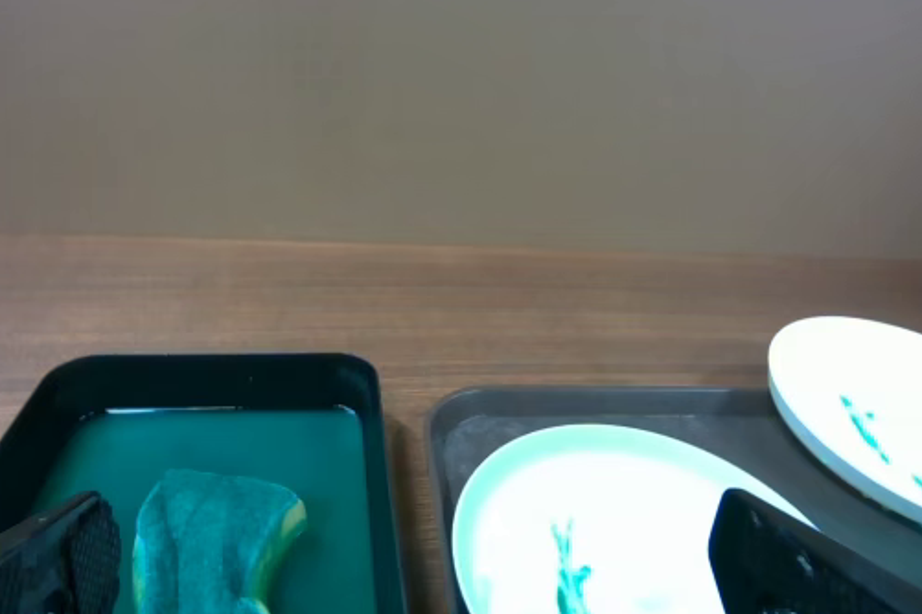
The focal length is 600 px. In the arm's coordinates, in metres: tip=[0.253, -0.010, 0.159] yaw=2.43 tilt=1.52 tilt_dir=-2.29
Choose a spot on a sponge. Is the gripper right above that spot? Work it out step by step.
Sponge: at (219, 523)
Spot straight below the gripper: below the picture
Error right in the picture ~ -0.076 m
Error up in the picture ~ 0.117 m
Picture right, in the arm's axes = (cos(yaw), sin(yaw)) = (cos(2.43), sin(2.43)) = (-0.757, 0.653)
Picture up, in the arm's axes = (-sin(yaw), cos(yaw)) = (-0.653, -0.757)
Move = error right * picture right + error up * picture up = -0.076 * (-0.757, 0.653) + 0.117 * (-0.653, -0.757) = (-0.019, -0.138) m
Goal = tip + move = (0.253, -0.010) + (-0.019, -0.138) = (0.234, -0.148) m
Length of the move = sqrt((-0.019)**2 + (-0.138)**2) = 0.139 m
Lined up (within 0.02 m)? 0.139 >= 0.02, so no
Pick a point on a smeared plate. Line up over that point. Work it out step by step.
Smeared plate: at (591, 497)
Spot straight below the gripper: below the picture
Error right in the picture ~ 0.109 m
Error up in the picture ~ 0.169 m
Picture right, in the arm's axes = (cos(yaw), sin(yaw)) = (cos(2.43), sin(2.43)) = (-0.757, 0.653)
Picture up, in the arm's axes = (-sin(yaw), cos(yaw)) = (-0.653, -0.757)
Move = error right * picture right + error up * picture up = 0.109 * (-0.757, 0.653) + 0.169 * (-0.653, -0.757) = (-0.193, -0.057) m
Goal = tip + move = (0.253, -0.010) + (-0.193, -0.057) = (0.060, -0.067) m
Length of the move = sqrt((-0.193)**2 + (-0.057)**2) = 0.201 m
Lined up already (within 0.02 m)? 0.201 >= 0.02, so no
